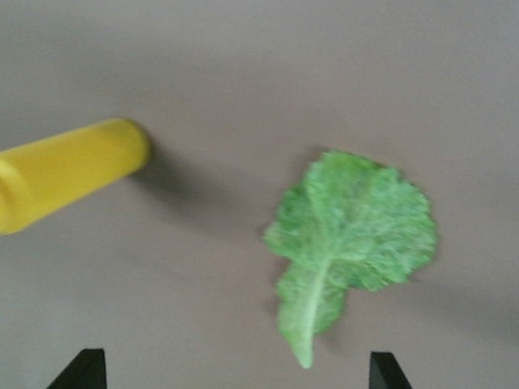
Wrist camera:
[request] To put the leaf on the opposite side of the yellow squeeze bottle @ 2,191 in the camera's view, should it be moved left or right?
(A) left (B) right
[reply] A
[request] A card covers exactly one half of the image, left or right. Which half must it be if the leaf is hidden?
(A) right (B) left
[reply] A
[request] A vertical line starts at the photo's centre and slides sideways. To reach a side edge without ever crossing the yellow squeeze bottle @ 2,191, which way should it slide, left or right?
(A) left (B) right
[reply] B
